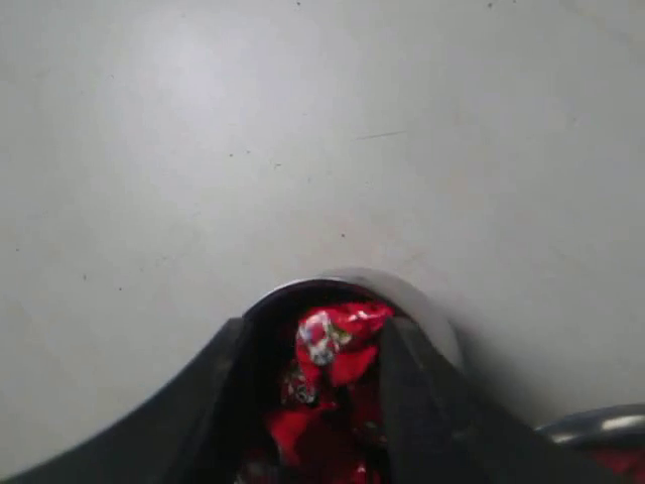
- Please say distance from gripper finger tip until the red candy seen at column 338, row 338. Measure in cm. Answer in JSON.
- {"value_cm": 2.0}
